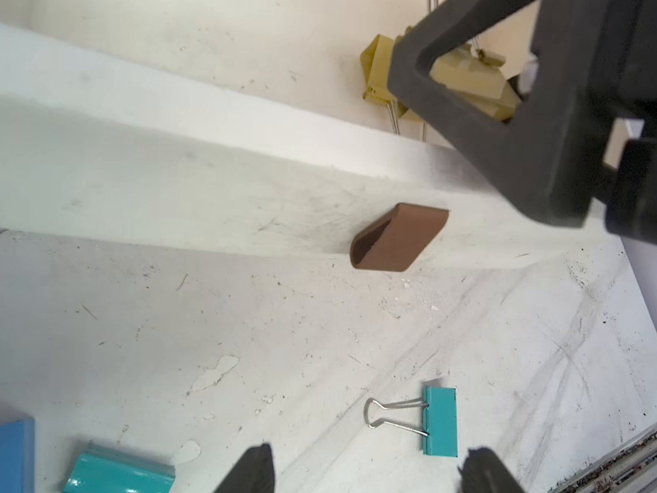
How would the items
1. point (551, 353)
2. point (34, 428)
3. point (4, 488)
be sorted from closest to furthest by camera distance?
point (4, 488) → point (34, 428) → point (551, 353)

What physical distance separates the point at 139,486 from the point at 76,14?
0.22 m

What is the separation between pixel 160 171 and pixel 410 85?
0.07 m

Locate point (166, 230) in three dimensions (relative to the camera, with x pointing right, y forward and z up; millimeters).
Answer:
(-50, 130, 5)

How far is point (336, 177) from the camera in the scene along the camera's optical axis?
0.329ft

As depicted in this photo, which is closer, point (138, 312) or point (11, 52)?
point (11, 52)

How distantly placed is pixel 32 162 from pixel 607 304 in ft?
1.99

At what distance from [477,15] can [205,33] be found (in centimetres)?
11.6

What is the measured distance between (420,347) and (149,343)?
0.22m

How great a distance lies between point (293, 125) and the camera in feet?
0.31

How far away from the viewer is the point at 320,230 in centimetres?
13.5

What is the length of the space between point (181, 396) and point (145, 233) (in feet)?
0.57

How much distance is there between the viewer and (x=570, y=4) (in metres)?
0.06

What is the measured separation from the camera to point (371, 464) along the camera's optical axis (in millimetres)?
303

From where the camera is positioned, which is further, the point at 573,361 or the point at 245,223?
the point at 573,361

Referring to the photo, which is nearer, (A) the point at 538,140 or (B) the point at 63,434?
(A) the point at 538,140

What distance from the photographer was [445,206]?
12.0cm

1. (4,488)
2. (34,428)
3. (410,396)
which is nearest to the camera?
(4,488)

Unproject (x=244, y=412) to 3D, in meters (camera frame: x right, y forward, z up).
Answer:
(-0.056, 0.282, -0.107)

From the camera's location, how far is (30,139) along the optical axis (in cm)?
8.5

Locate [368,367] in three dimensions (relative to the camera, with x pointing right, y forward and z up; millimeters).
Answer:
(35, 328, -95)

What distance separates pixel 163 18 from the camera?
0.16 meters

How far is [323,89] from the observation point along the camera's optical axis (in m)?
0.18
